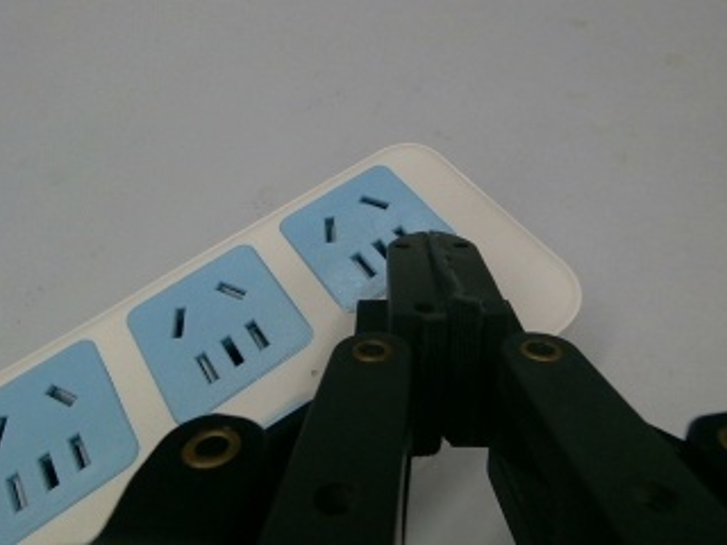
Query: Along the viewing direction, how far away is the spot at (294,94)?
A: 8 cm
B: 32 cm
C: 20 cm
D: 12 cm
Result: C
Query: Of the spot at (353,255) and the spot at (260,191), which is a longer way from the camera?
A: the spot at (260,191)
B: the spot at (353,255)
Result: A
Query: Which of these two is further from the camera: the spot at (614,382), the spot at (494,155)?
A: the spot at (494,155)
B: the spot at (614,382)
Result: A
Query: Looking at this photo, is the spot at (39,57) farther from the camera than the spot at (157,498)?
A: Yes
B: No
Result: A
Query: What's the length of the vector from the spot at (39,57) to the spot at (294,94)?
A: 13 cm
B: 20 cm
C: 8 cm
D: 5 cm
Result: A
